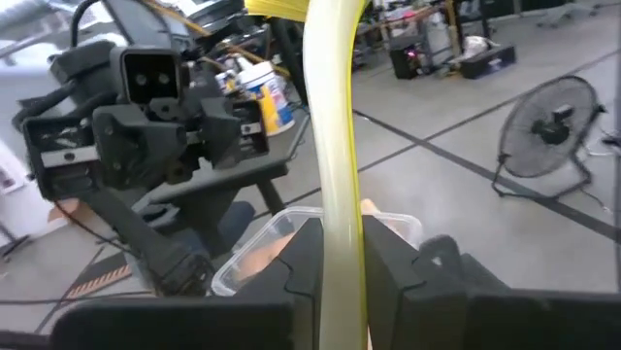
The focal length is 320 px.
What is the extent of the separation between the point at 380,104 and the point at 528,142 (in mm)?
2652

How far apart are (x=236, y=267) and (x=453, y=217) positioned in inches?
64.87

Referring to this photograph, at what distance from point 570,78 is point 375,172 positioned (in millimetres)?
1422

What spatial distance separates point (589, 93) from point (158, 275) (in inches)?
77.40

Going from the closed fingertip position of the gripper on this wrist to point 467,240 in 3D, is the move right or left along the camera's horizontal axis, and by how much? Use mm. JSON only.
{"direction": "right", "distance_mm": 813}

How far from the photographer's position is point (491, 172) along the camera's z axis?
2.02m

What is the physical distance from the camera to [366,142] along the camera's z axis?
3.23m

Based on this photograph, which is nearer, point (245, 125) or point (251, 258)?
point (245, 125)

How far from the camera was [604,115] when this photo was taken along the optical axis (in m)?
2.07

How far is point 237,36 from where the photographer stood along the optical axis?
102.2 centimetres

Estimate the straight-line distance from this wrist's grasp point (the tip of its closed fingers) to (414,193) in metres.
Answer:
2.18

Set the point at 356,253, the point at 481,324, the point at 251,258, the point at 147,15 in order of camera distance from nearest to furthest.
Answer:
the point at 481,324, the point at 356,253, the point at 251,258, the point at 147,15

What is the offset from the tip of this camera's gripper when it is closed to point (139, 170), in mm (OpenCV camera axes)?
(-130, -23, 113)

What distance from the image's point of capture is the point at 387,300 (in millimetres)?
69

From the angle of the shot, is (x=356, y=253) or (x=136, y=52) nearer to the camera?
(x=356, y=253)

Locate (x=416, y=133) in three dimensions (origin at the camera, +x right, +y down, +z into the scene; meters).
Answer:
(1.028, -0.408, 2.959)

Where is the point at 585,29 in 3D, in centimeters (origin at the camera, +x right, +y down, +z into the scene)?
(319.1, -168.8, 357.9)

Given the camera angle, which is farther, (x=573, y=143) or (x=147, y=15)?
(x=573, y=143)

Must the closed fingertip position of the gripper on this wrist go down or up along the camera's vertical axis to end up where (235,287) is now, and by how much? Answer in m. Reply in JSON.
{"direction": "down", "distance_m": 0.136}

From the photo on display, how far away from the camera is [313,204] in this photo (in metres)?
2.51

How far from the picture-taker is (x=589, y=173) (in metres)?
1.67

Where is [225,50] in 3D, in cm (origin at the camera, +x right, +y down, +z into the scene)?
(-27.5, -42.5, 104.9)

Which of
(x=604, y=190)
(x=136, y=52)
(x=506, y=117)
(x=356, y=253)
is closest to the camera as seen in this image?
(x=356, y=253)

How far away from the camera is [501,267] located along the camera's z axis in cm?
140.3

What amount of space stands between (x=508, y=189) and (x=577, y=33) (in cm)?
313.9

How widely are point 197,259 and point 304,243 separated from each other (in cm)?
53.0

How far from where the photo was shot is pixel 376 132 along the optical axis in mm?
3358
